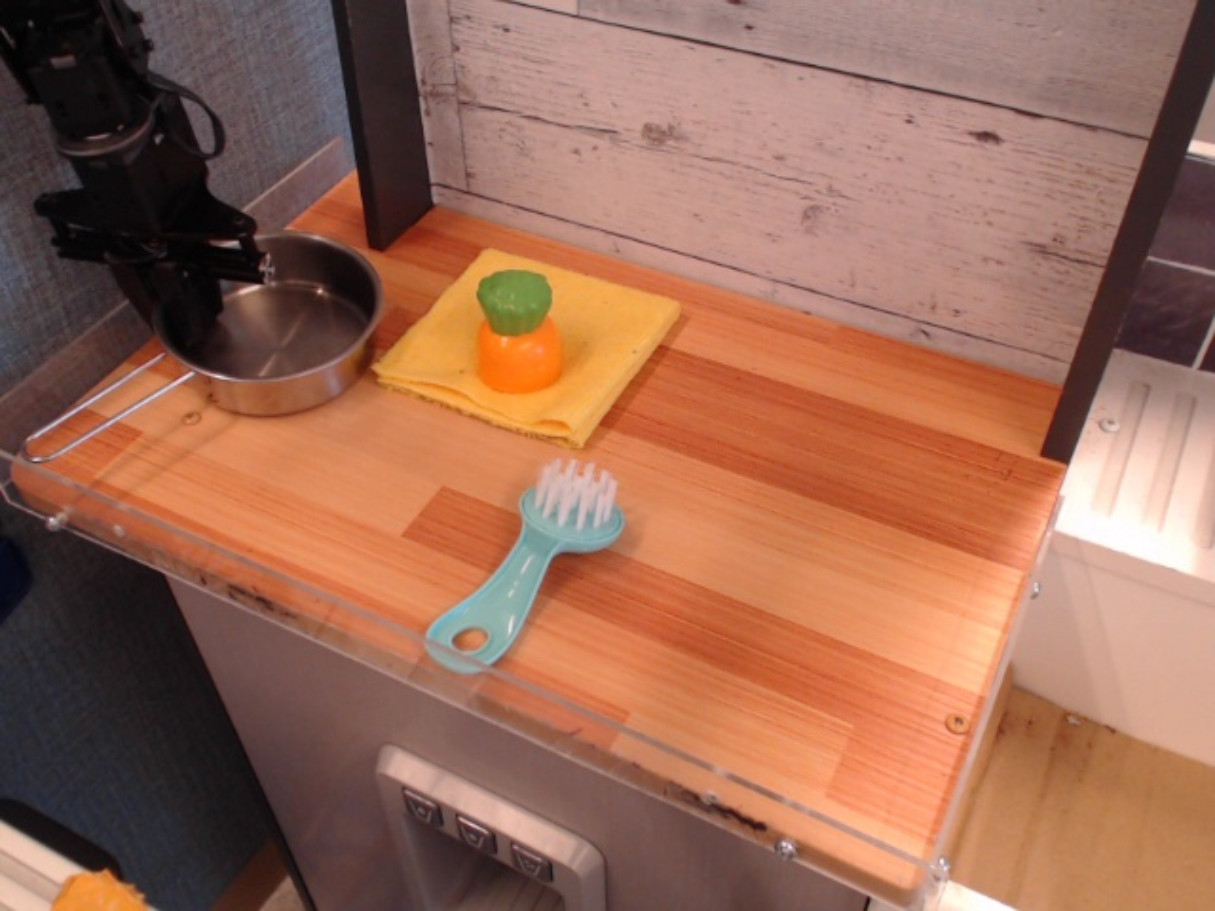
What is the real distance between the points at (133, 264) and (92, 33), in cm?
10.2
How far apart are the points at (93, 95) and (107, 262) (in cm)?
8.5
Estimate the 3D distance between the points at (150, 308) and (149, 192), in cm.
6.6
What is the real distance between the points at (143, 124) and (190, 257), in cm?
6.2
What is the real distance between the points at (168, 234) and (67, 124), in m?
0.06
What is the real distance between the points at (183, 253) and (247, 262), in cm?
2.8
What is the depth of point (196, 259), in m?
0.50
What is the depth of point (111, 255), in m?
0.50
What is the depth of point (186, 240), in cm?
49.4
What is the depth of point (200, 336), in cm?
52.6
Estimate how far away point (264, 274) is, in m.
0.50
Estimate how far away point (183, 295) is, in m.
0.50
